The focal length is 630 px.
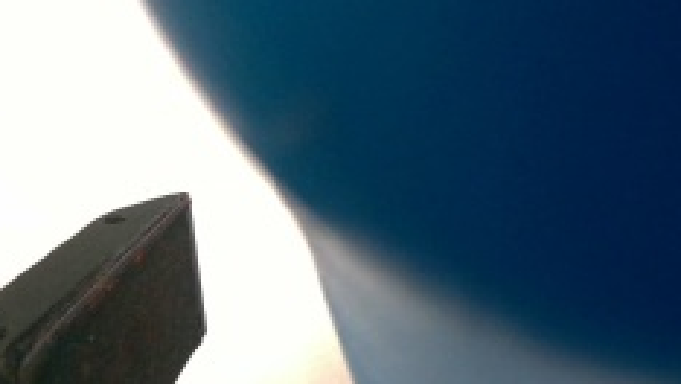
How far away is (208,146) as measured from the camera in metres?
0.228

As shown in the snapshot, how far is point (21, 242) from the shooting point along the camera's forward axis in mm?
216

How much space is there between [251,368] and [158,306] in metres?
0.090

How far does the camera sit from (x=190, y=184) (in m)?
0.219

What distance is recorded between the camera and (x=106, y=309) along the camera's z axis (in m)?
0.080

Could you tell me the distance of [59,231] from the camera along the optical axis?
0.216 meters

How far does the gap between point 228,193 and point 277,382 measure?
0.068 m

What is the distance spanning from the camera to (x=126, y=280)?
0.276ft

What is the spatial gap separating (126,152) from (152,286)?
0.152m

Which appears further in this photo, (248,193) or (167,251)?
(248,193)

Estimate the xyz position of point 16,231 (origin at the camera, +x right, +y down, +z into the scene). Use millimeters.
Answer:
(-102, 12, 219)

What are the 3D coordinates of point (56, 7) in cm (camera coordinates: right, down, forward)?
(-12.0, -8.0, 29.0)

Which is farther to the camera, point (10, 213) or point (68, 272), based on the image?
point (10, 213)

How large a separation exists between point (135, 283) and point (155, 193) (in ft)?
0.451

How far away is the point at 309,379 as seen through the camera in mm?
172

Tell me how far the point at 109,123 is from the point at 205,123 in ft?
0.117

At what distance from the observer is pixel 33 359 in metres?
0.068

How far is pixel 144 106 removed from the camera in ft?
0.804

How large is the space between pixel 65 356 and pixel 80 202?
0.160 metres

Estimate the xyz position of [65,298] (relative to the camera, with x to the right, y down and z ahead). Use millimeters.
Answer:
(-30, 12, 76)
